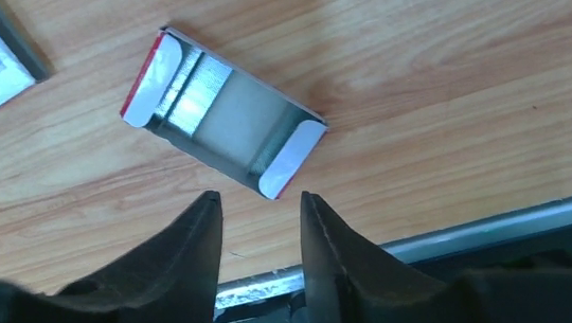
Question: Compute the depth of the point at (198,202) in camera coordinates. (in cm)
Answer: 13.2 cm

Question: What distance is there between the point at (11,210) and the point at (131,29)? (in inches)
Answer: 4.1 in

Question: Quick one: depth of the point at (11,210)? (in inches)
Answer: 7.8 in

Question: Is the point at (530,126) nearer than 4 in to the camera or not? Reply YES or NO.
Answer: NO

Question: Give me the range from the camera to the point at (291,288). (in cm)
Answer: 21.4 cm

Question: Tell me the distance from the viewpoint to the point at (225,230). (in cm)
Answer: 20.1 cm

